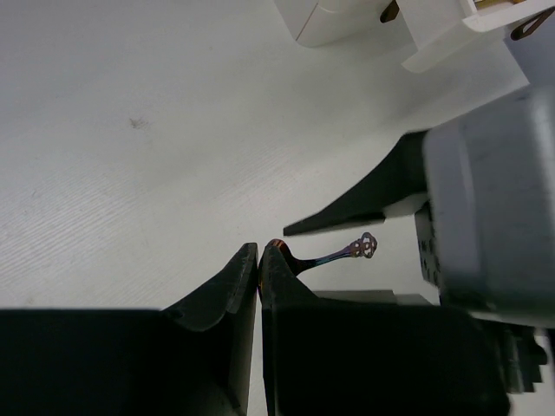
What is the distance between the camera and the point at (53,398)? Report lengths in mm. ~28 millimeters
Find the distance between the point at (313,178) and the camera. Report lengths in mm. ~456 millimeters
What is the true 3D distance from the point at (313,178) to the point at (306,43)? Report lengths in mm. ~190 millimeters
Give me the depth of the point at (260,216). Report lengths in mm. ~428 millimeters
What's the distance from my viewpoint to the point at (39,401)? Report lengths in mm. ~28 millimeters
